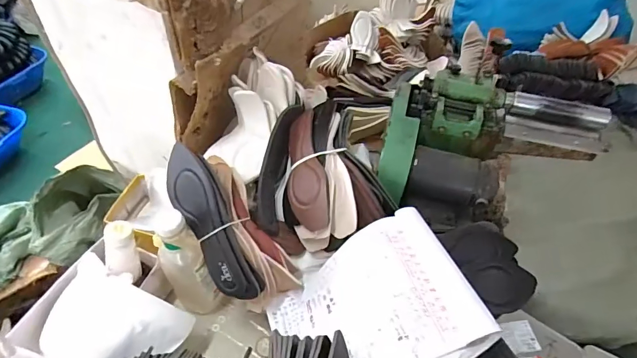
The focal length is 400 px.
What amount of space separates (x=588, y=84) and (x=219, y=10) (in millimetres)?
1213

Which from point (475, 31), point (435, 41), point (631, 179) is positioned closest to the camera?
point (631, 179)

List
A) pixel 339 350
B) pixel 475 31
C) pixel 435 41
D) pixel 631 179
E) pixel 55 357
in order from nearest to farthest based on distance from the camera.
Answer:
pixel 339 350 → pixel 55 357 → pixel 631 179 → pixel 475 31 → pixel 435 41

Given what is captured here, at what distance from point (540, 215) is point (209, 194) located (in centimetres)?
151.9

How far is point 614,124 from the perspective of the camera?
1.24 m

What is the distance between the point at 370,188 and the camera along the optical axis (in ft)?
2.18

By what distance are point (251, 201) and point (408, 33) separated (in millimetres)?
1193

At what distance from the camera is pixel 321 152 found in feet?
2.28

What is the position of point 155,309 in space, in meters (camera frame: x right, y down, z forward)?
(-0.243, 0.194, 0.590)

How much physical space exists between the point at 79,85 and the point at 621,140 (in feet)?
5.31

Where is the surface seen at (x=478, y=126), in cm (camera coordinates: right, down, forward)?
(29.0, -9.4, 71.8)

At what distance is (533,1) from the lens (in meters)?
1.52

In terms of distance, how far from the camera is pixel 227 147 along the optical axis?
0.78 metres

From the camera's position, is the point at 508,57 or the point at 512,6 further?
the point at 512,6

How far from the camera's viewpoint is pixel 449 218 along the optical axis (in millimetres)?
734

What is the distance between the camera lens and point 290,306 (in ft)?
2.14

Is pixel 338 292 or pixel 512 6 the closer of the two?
pixel 338 292

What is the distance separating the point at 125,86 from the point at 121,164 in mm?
228

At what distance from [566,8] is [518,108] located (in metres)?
1.04

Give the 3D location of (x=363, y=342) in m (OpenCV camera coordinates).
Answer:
(0.060, 0.219, 0.529)

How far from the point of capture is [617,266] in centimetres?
122.6

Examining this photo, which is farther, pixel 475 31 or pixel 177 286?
pixel 475 31

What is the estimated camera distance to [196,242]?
597 millimetres
